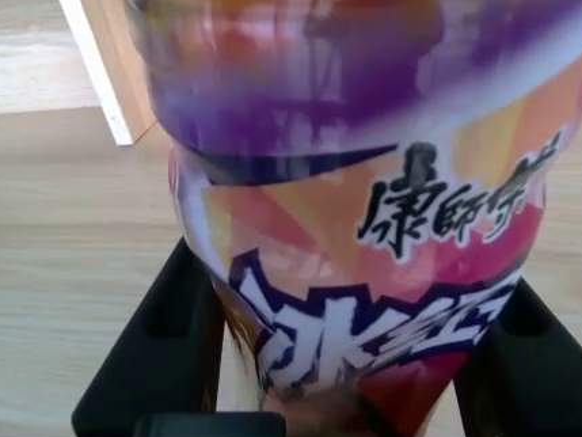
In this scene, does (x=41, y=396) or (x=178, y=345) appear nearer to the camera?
(x=178, y=345)

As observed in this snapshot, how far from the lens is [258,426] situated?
0.061 m

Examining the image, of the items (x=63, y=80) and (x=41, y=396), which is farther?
(x=63, y=80)

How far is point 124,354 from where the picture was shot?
78 mm

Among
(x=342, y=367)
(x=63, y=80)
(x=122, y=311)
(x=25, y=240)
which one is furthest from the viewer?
(x=63, y=80)

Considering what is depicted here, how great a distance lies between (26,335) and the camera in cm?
23.8

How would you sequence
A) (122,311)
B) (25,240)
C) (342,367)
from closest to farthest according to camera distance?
(342,367) → (122,311) → (25,240)

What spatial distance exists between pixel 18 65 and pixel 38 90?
1.24 inches

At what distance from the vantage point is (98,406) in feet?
0.227

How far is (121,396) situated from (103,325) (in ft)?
0.598

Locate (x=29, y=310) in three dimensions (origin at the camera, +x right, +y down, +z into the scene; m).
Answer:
(-0.148, 0.052, 0.255)

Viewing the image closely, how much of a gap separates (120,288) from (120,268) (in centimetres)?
1.9

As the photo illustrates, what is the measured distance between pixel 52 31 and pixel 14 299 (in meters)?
0.331

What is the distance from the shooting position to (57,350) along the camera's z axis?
22.6cm

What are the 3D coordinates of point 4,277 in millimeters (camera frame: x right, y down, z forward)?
(-180, 37, 283)

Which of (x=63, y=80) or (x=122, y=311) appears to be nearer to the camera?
(x=122, y=311)

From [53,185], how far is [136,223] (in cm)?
11.7

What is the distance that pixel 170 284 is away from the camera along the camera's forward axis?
9.4 cm

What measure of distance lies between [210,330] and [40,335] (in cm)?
19.3

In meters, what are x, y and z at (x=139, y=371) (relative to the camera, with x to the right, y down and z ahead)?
(-0.025, 0.026, 0.075)

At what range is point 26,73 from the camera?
515mm

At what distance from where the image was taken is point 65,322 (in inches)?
9.53

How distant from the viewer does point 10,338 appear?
0.238 meters
